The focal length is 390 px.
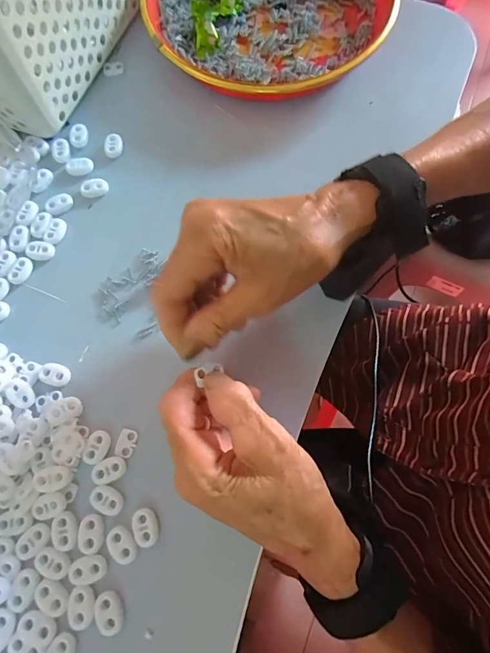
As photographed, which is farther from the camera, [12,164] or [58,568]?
[12,164]

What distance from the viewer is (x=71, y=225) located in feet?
1.039

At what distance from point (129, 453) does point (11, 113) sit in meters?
0.276

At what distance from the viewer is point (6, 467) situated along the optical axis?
24.8cm

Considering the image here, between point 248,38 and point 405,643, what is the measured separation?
0.466 metres

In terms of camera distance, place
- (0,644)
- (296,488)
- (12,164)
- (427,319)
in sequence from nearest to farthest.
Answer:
(296,488), (0,644), (12,164), (427,319)

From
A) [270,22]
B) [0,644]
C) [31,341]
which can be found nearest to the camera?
[0,644]

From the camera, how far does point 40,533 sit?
0.791 ft

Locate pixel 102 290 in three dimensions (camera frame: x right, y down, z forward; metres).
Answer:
(-0.107, -0.027, 0.298)

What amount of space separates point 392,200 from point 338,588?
20.5 cm

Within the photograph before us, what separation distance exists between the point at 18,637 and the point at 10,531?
0.183 ft

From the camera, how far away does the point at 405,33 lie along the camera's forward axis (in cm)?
35.9

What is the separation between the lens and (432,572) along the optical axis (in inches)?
12.19

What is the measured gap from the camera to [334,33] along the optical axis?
0.359 m

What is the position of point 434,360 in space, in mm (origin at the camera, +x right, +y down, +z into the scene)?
(193, 35, 403)

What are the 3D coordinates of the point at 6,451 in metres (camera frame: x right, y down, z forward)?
(-0.152, 0.080, 0.252)

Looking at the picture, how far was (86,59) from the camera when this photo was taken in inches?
13.03

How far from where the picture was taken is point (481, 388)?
0.320 meters

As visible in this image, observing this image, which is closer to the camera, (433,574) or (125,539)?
(125,539)

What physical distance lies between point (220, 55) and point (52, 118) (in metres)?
0.156

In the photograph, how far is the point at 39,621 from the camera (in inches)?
8.90

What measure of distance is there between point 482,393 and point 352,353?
19.4 cm

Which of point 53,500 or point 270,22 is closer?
point 53,500
